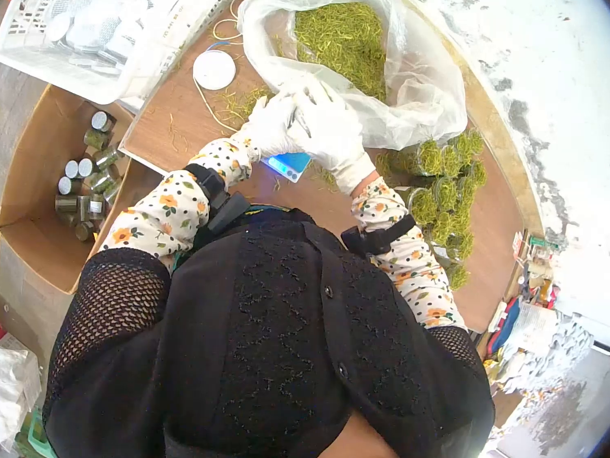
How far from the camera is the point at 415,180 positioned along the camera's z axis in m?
0.641

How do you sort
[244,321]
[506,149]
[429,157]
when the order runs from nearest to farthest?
[244,321], [429,157], [506,149]

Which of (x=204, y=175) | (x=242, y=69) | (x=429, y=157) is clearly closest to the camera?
(x=204, y=175)

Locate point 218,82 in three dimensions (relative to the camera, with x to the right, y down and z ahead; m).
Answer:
(-0.170, -0.294, 0.422)

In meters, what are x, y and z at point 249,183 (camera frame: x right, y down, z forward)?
(-0.115, -0.094, 0.507)

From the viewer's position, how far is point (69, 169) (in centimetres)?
76.8

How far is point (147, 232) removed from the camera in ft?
0.740

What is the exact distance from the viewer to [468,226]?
58.0 cm

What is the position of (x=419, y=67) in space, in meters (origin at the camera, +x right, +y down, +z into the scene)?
(0.308, -0.413, 0.505)

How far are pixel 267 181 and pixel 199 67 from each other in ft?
0.927

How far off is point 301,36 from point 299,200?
1.312 feet

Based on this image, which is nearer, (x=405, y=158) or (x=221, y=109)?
(x=221, y=109)

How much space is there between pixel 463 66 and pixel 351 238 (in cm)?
71.9

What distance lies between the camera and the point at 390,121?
0.466 metres

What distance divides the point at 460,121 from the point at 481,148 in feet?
0.595

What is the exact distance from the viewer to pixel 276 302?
0.575ft

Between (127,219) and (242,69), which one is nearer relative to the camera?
(127,219)

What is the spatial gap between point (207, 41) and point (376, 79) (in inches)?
16.89

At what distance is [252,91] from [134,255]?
42.7 cm

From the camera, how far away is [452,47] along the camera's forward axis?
530mm

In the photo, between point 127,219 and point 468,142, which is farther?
point 468,142

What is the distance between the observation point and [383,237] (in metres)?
0.356

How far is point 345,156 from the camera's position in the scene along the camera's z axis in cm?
35.5
